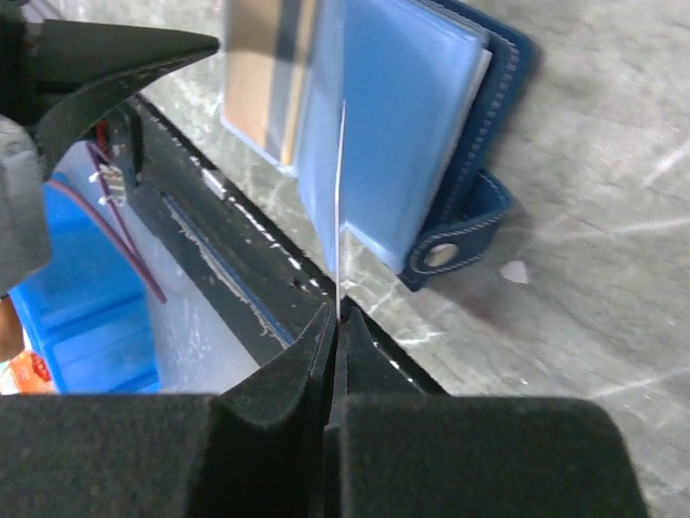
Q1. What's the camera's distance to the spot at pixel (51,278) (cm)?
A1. 50.6 centimetres

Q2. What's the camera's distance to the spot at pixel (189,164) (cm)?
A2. 33.7 centimetres

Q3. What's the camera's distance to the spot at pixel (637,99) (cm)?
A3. 11.5 centimetres

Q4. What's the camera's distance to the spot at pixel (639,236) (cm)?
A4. 12.5 centimetres

